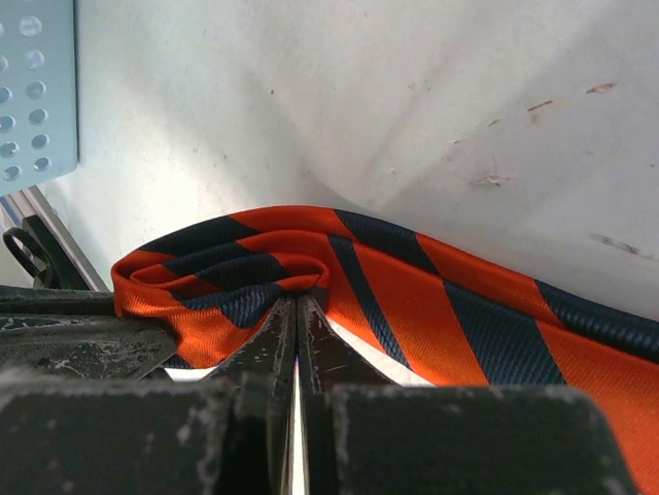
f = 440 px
The extra depth of the spot at (409, 195) over the spot at (575, 72) is 3.4 cm.
The segment joining the spot at (575, 72) and the spot at (223, 376) has a length of 9.2 cm.
From the viewpoint of this photo, the spot at (123, 333) is 12.3 cm away.
The spot at (178, 211) and the spot at (557, 235) sit about 15.9 cm from each other.
The direct distance between the spot at (123, 333) and the spot at (409, 195) works out to 9.1 cm.
From the look of it, the spot at (5, 54) is 17.7 cm from the camera.
As for the spot at (223, 376) and the spot at (557, 235), the farther away is the spot at (557, 235).
